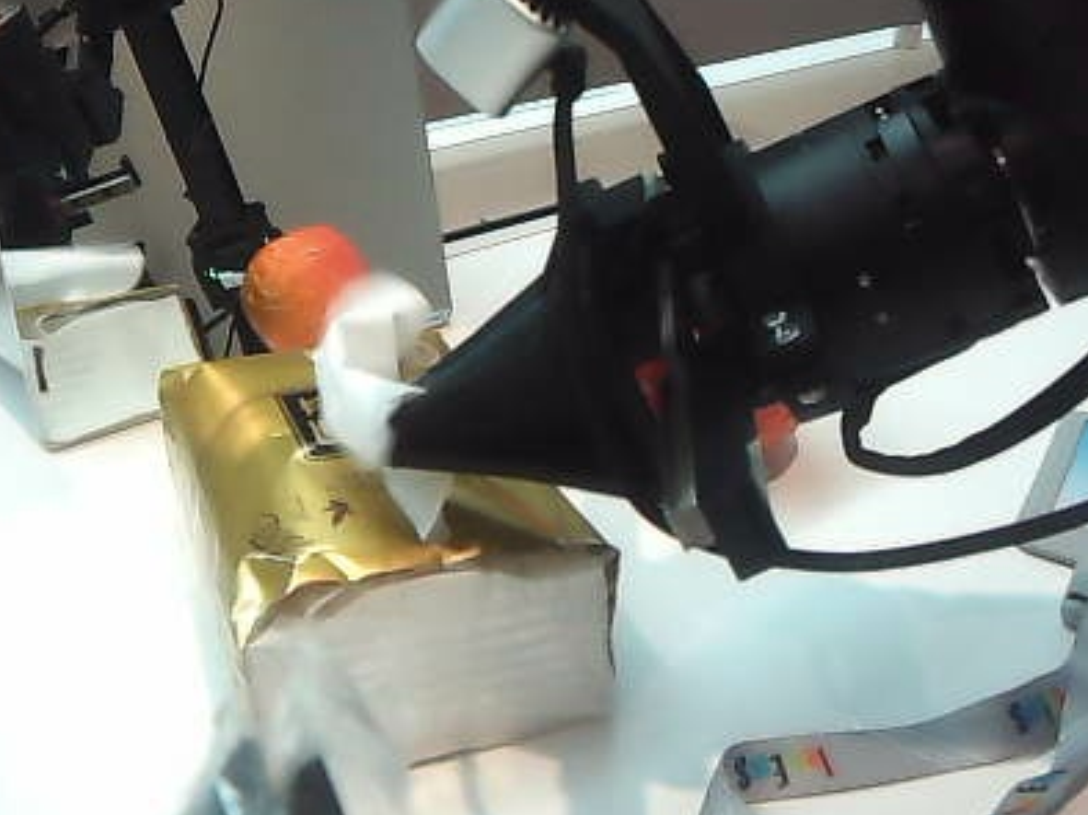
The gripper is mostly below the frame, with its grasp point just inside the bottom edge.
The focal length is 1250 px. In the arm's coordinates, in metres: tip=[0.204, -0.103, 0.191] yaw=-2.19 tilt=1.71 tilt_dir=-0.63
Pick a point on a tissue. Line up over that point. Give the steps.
Tissue: pixel (371, 360)
Where the gripper would land: below the image
Gap right in the image: about 0.001 m
Gap up in the image: about 0.203 m
Image right, in the arm's axes = (cos(yaw), sin(yaw)) = (cos(-2.19), sin(-2.19)) = (-0.580, -0.814)
Image up, in the arm's axes = (-sin(yaw), cos(yaw)) = (0.814, -0.580)
Move = gap right * image right + gap up * image up = 0.001 * (-0.580, -0.814) + 0.203 * (0.814, -0.580) = (0.165, -0.119) m
Target = tip + move = (0.204, -0.103) + (0.165, -0.119) = (0.369, -0.222) m
Distance to move = sqrt(0.165^2 + (-0.119)^2) = 0.203 m
Lined up to begin with (within 0.02 m)? 0.203 >= 0.02, so no
